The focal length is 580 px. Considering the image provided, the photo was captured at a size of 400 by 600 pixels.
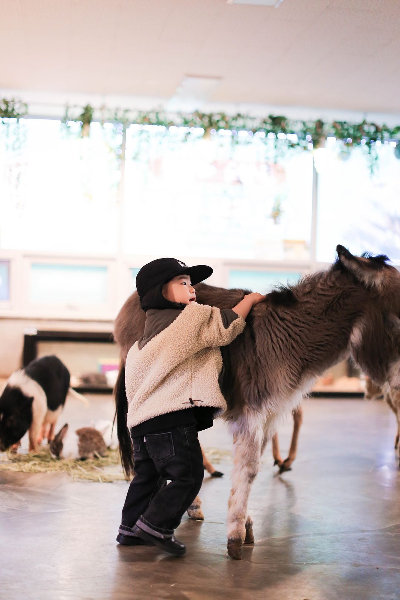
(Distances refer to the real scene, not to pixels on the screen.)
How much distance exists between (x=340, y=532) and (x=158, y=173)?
594cm

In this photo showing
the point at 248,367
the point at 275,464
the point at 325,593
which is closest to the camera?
the point at 325,593

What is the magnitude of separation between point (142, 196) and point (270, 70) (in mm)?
2479

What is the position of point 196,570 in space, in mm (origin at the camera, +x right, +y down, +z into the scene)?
(-15, 1059, 2256)

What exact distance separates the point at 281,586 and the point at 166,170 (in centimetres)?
640

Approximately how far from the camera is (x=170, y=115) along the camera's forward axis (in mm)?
7742

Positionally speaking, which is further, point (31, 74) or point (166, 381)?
point (31, 74)

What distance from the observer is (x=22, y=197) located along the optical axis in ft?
25.1

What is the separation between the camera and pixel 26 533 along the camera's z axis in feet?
8.58

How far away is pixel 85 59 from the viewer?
20.1 ft

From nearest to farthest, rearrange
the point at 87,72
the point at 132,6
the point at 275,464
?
the point at 275,464, the point at 132,6, the point at 87,72

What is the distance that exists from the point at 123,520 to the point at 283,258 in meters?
5.96

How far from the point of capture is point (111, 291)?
792 cm

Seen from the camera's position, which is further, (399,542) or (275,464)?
(275,464)

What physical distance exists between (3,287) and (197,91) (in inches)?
143

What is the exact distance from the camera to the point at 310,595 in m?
2.09

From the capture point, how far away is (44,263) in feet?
25.5

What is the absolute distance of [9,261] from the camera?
772 centimetres

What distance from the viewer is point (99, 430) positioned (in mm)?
4289

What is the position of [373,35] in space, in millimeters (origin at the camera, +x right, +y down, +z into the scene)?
(1589, -2428, 5289)

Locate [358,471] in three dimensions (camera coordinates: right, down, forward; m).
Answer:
(1.09, 1.18, 3.96)

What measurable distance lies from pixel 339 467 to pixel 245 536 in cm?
175
